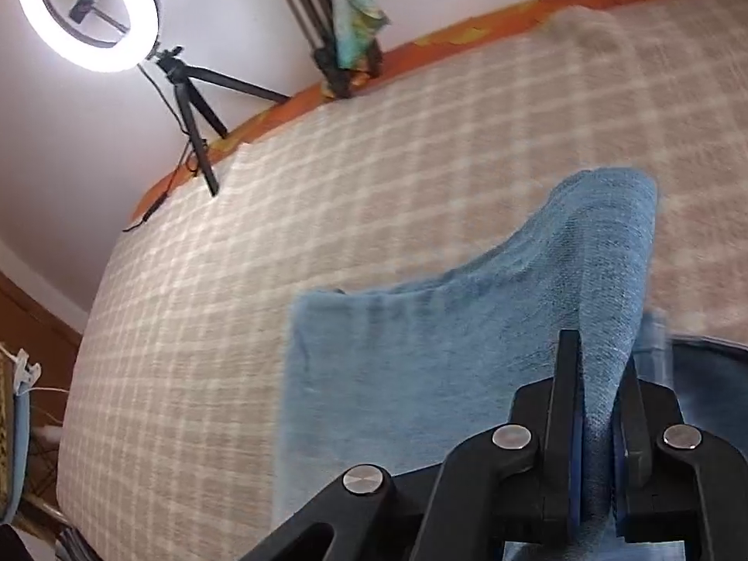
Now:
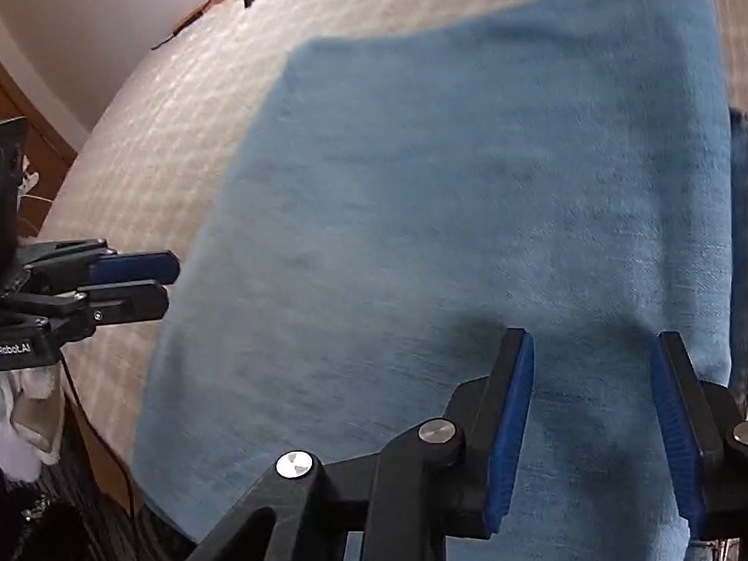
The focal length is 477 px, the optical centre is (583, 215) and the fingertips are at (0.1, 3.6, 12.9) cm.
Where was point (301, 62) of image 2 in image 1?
[304, 324]
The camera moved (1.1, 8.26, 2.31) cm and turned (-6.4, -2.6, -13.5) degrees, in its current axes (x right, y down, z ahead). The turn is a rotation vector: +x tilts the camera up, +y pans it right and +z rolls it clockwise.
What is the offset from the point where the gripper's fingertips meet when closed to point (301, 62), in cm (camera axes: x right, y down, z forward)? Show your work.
Same point in image 1: (304, 324)
Lens distortion: too large to triangulate
Depth ≈ 22.2 cm
Right of the camera ≈ -15.8 cm
Down from the camera ≈ -8.5 cm
Offset = (right, down, depth) - fingertips = (-15.8, -8.5, 22.2) - (0.1, 3.6, 12.9) = (-15.9, -12.1, 9.3) cm
Between the fingers? no
